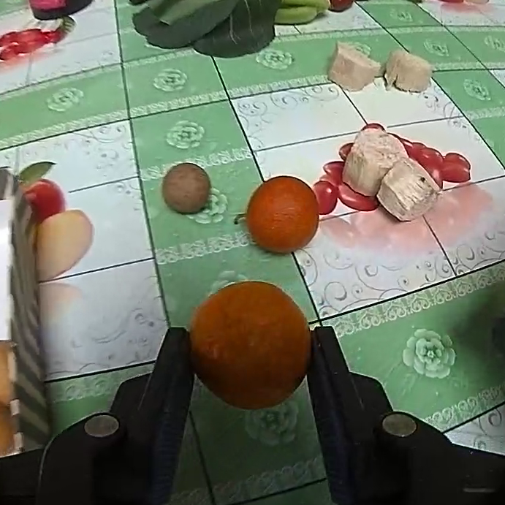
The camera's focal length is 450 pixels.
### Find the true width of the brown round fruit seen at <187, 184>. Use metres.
Just about 0.021 m.

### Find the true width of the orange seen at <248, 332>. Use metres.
Just about 0.030 m.

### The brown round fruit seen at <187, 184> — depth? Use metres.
Looks like 0.193 m.

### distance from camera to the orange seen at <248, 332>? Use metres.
0.105 m or so.

